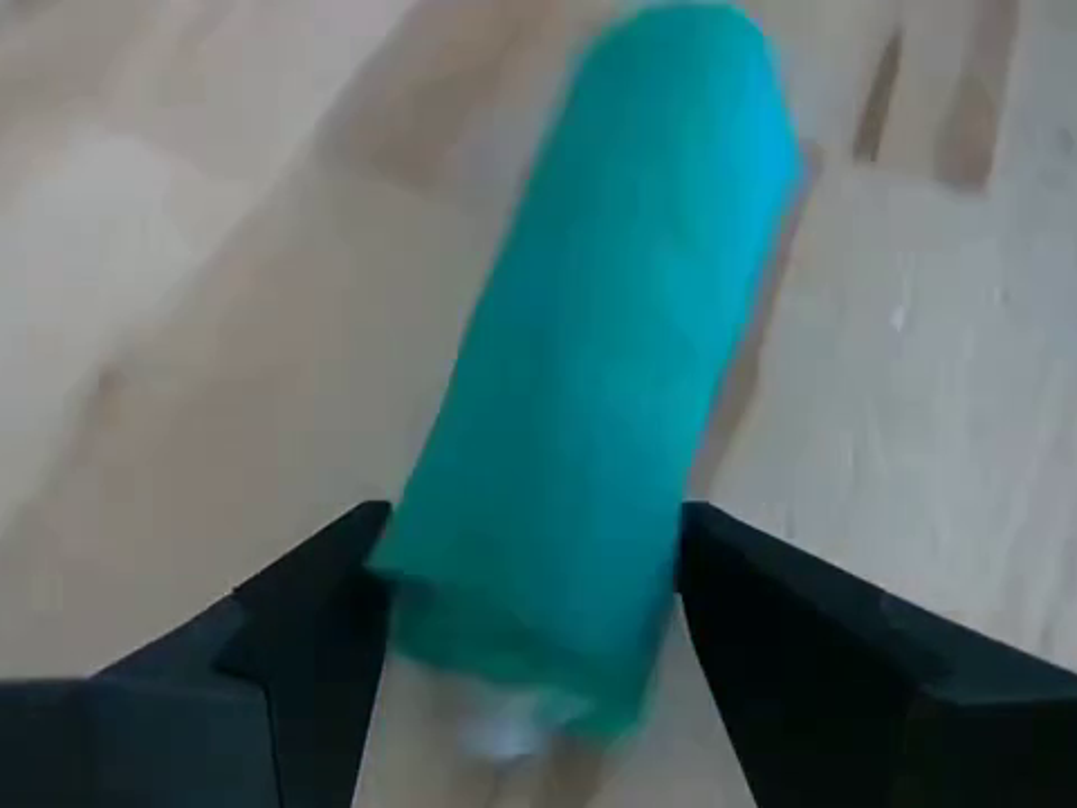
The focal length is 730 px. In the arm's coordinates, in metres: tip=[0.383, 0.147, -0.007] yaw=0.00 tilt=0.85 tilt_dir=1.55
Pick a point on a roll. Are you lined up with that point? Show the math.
Roll: at (604, 369)
Spot straight below the gripper: (540, 529)
Error right in the picture: about 0.007 m
Error up in the picture: about 0.015 m
Picture right, in the arm's axes = (cos(yaw), sin(yaw)) = (cos(0.00), sin(0.00)) = (1.000, 0.000)
Picture up, in the arm's axes = (-sin(yaw), cos(yaw)) = (0.000, 1.000)
Move = error right * picture right + error up * picture up = 0.007 * (1.000, 0.000) + 0.015 * (0.000, 1.000) = (0.007, 0.015) m
Target = tip + move = (0.383, 0.147) + (0.007, 0.015) = (0.390, 0.162) m
Length of the move = sqrt(0.007^2 + 0.015^2) = 0.017 m
Lined up (within 0.02 m)? 0.017 < 0.02, so yes
